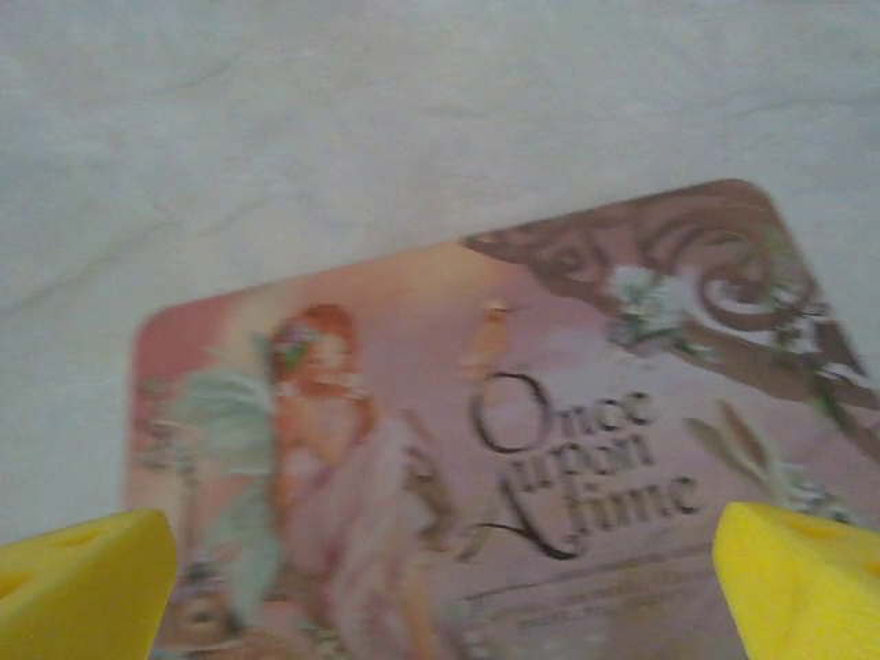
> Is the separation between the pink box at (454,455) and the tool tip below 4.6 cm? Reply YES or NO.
NO
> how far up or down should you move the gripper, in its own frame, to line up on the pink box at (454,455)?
down by 3.9 cm
